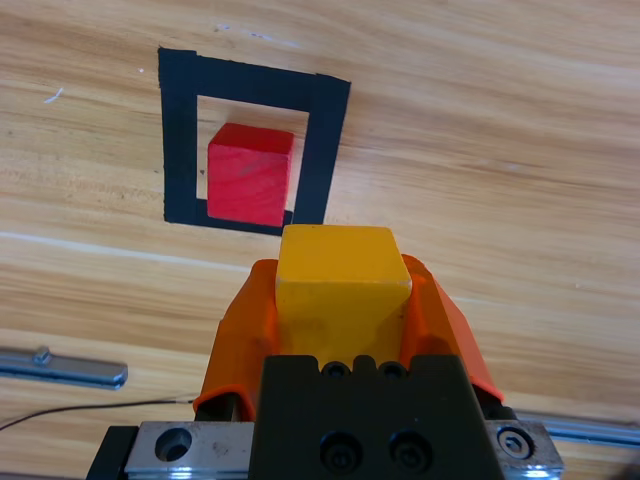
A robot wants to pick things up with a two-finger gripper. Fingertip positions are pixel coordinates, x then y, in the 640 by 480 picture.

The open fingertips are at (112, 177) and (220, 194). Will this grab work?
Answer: No

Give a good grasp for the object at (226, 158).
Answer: [[200, 159], [310, 175]]

